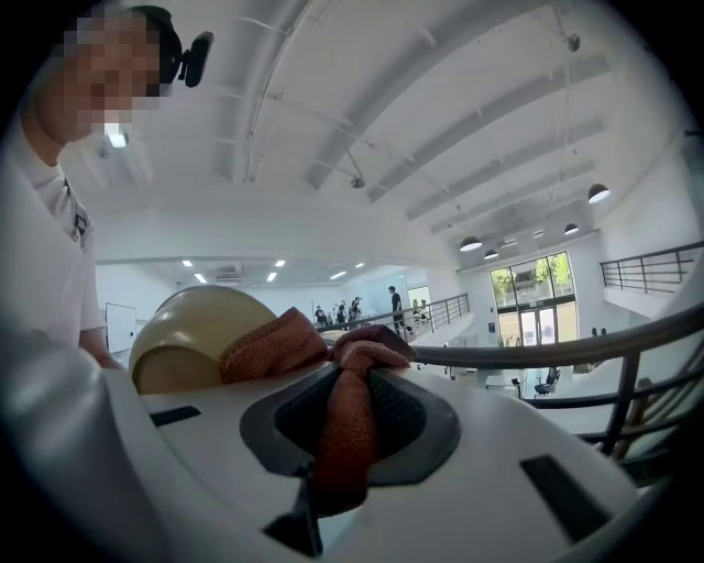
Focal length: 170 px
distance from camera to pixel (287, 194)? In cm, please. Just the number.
270.6
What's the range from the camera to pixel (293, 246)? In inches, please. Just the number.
104.6
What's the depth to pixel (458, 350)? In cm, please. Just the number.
61.3
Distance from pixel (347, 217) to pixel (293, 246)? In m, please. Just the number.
1.441
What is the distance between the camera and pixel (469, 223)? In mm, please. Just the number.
4771
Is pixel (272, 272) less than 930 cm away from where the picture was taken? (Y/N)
Y
